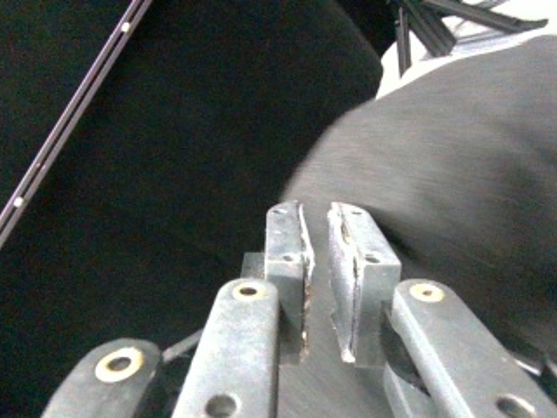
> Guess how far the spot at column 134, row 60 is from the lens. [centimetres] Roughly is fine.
Around 105 centimetres.
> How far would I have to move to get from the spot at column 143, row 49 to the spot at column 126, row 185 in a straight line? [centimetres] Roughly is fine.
Roughly 39 centimetres.
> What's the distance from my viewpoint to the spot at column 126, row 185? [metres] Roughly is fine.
Estimated at 1.13 metres.
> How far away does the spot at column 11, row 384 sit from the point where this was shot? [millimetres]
Its depth is about 1139 millimetres.
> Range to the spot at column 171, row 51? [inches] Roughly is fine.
Roughly 43 inches from the viewpoint.
